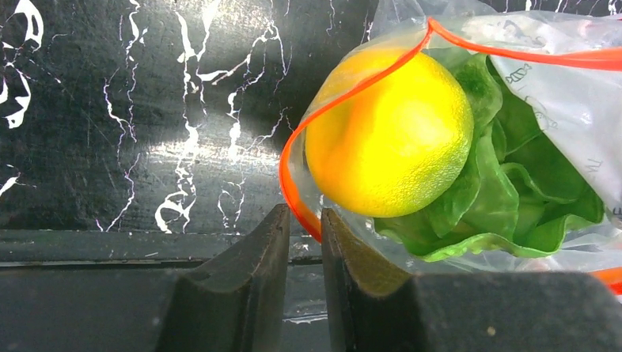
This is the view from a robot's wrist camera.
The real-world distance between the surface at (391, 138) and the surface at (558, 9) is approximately 41.2 centimetres.
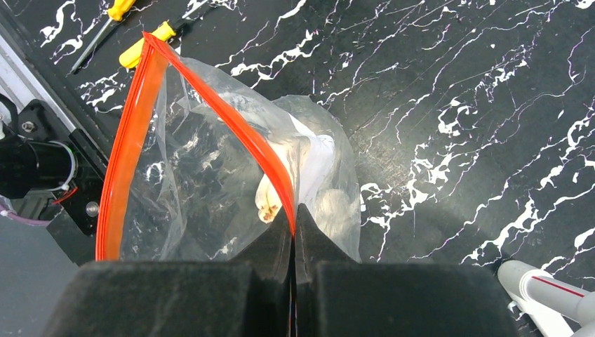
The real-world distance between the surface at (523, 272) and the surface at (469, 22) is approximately 27.0 centimetres.
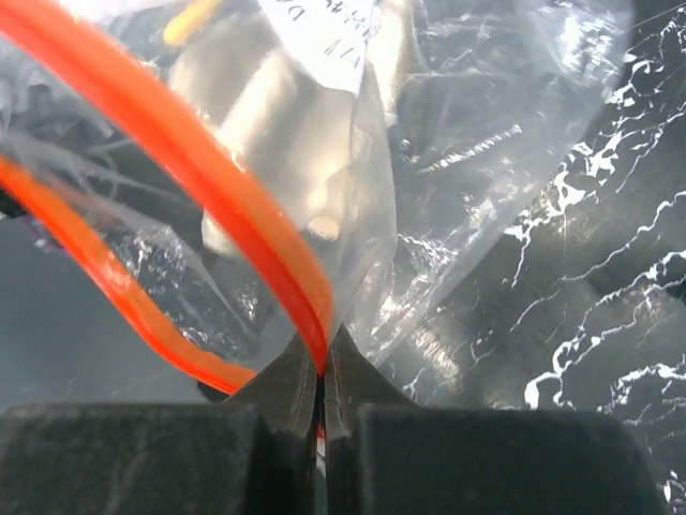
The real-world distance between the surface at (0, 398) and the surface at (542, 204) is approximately 66.0 centimetres.
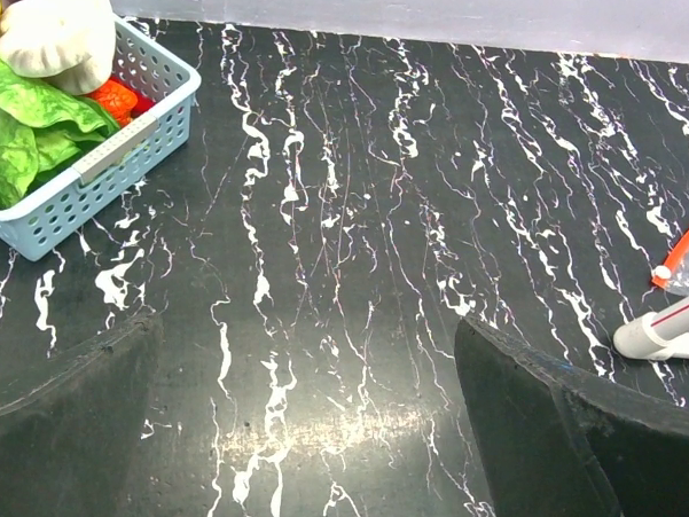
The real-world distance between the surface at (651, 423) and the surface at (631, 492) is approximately 1.0 centimetres.
